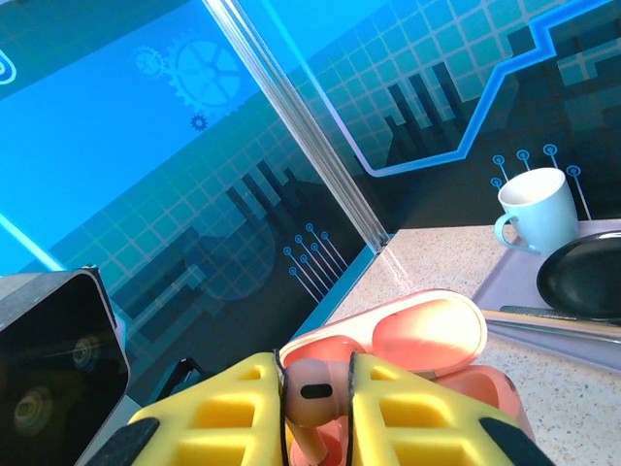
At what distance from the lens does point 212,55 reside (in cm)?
70.2

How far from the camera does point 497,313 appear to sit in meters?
0.502

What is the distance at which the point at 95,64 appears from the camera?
1.947 ft

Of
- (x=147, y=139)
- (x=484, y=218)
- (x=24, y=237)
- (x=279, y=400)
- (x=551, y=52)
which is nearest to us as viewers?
(x=279, y=400)

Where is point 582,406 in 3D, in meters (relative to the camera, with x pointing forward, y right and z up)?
(0.367, 0.264, -0.165)

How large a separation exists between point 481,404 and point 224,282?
665 millimetres

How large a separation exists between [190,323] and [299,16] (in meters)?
0.561

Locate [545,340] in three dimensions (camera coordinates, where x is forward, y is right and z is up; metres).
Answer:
(0.439, 0.273, -0.121)

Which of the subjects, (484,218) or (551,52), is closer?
(551,52)

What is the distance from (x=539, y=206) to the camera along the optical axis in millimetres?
482

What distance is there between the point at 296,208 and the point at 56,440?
2.360 ft

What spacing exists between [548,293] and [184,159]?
0.592 meters

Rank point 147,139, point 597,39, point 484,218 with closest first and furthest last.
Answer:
point 597,39 < point 147,139 < point 484,218

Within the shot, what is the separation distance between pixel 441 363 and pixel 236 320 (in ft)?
2.125

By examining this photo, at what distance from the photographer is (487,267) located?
59.5 centimetres

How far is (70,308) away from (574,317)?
496 millimetres

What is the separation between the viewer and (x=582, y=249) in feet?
1.599

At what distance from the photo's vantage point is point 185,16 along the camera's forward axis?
67.5cm

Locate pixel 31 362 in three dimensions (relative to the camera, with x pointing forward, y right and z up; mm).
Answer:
(80, -59, -27)

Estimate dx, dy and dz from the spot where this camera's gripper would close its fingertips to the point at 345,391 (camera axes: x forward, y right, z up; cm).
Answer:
(-1.2, 0.6, 0.1)

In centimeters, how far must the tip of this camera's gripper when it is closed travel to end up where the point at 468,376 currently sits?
3.8

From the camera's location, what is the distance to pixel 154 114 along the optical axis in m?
0.642

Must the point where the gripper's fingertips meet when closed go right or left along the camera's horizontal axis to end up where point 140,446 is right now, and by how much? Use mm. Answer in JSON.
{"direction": "left", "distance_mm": 27}

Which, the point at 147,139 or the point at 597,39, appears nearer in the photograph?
the point at 597,39

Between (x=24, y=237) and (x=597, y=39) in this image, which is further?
(x=24, y=237)

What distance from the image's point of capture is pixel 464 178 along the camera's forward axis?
648mm

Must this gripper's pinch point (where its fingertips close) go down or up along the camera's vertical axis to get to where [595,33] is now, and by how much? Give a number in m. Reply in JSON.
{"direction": "up", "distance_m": 0.256}
